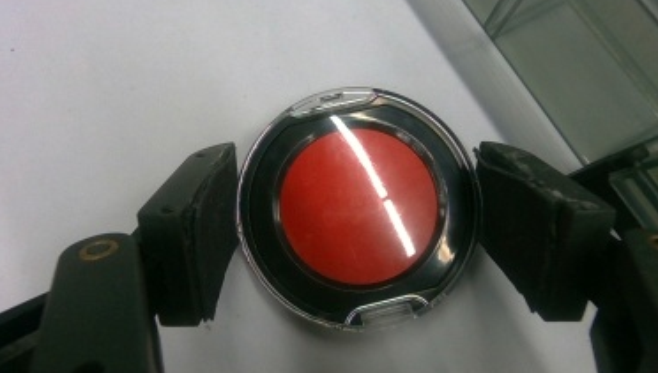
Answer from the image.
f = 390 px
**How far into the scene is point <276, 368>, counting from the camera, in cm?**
Approx. 9.5 cm

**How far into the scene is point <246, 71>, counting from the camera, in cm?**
Approx. 11.2 cm

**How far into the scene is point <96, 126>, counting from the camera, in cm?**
Approx. 10.9 cm

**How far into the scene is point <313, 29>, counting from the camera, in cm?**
Approx. 11.5 cm

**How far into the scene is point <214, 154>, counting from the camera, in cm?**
Approx. 8.6 cm

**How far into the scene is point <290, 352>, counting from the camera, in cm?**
Approx. 9.6 cm

